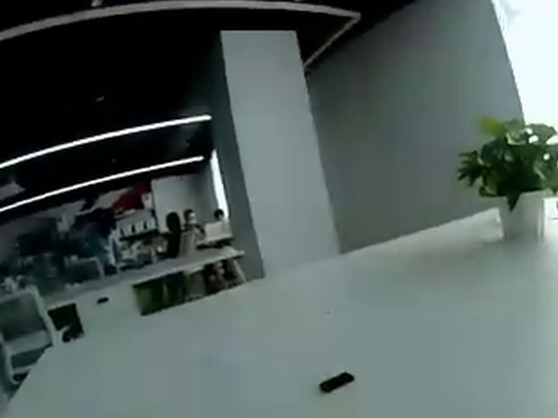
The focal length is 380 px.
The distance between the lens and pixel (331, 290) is 0.84 meters.
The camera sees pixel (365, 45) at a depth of 3.37 meters.
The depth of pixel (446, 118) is 2.72 meters.
